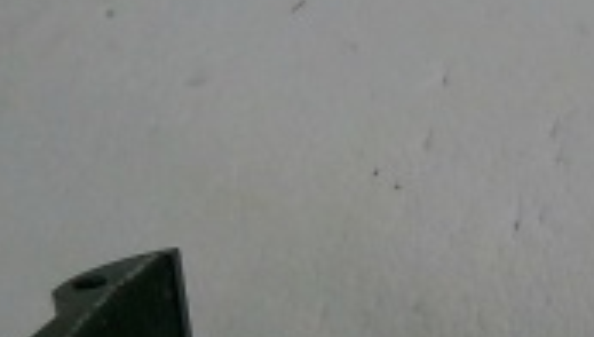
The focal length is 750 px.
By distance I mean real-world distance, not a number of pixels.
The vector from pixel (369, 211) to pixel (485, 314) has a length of three centimetres.
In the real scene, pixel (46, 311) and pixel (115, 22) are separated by eight centimetres, point to point.
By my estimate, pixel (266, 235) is fifteen centimetres from the camera.
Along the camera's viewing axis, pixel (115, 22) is nineteen centimetres out.
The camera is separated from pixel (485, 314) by thirteen centimetres.
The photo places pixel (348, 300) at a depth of fourteen centimetres.
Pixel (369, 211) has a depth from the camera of fifteen centimetres.
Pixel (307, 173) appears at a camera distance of sixteen centimetres.
